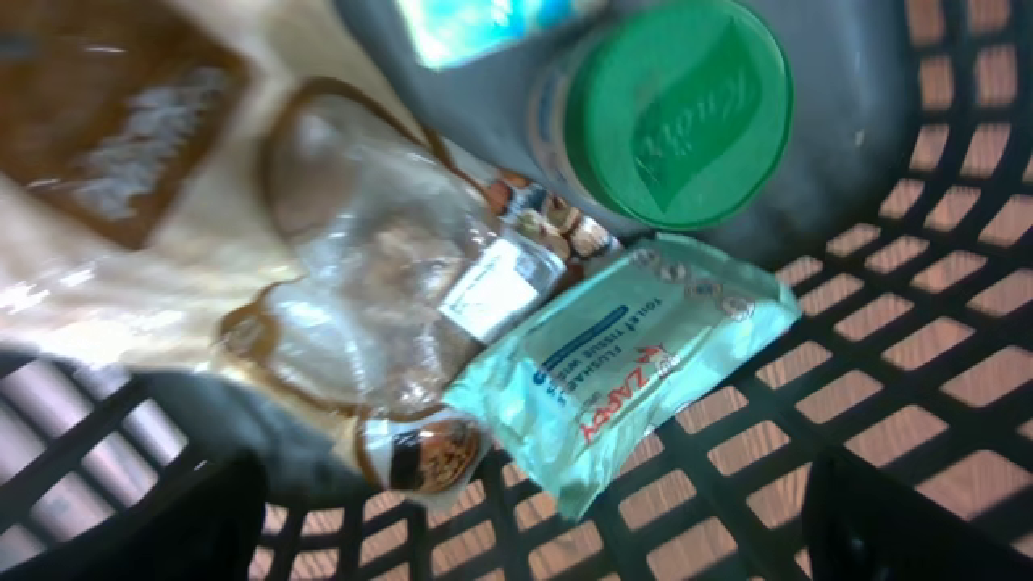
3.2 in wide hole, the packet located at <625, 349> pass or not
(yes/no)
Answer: Yes
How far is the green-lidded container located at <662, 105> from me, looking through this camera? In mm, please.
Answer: 149 mm
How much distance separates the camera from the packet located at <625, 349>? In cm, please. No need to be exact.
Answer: 19 cm
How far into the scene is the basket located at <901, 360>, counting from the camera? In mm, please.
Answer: 180 mm
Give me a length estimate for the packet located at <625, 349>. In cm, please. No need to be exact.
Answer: 12 cm
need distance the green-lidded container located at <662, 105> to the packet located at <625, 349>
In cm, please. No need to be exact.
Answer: 9 cm
